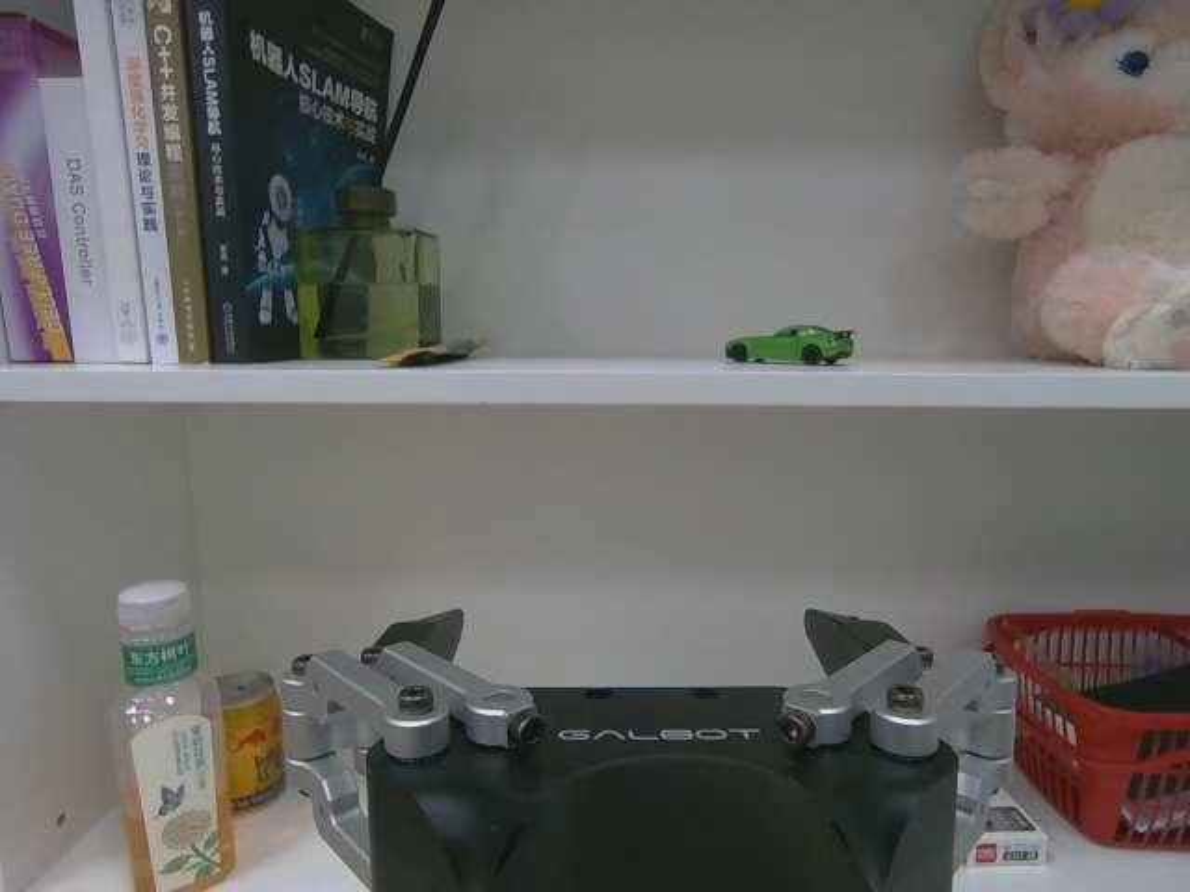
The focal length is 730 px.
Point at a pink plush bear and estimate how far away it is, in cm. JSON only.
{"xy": [1088, 177], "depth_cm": 50.5}
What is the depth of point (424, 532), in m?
0.663
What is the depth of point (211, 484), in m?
0.660
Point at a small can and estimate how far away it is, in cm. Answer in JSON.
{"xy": [248, 738], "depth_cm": 55.3}
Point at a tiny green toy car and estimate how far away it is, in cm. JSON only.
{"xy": [794, 342], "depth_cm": 45.9}
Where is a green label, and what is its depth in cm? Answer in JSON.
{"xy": [160, 660], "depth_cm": 45.4}
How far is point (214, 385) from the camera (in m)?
0.400
